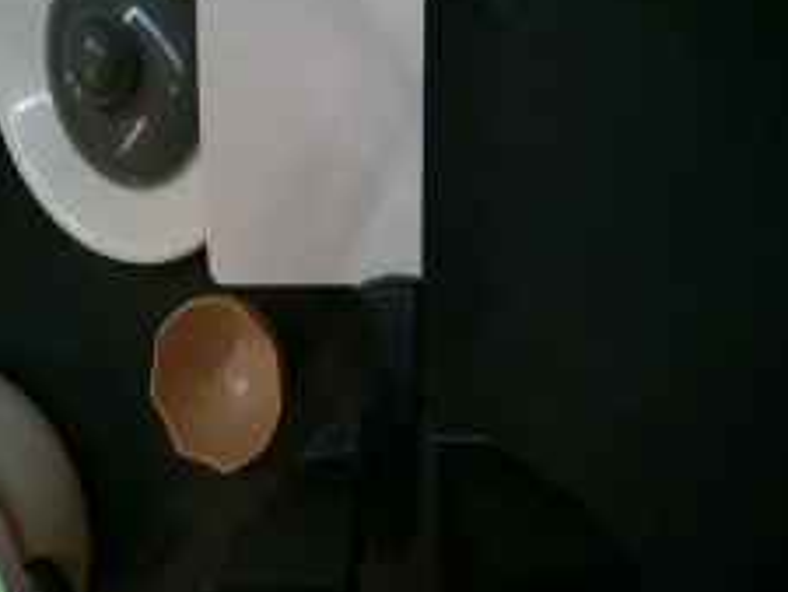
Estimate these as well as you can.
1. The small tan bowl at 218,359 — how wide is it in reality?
4.3cm
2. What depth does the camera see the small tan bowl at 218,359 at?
19.2cm
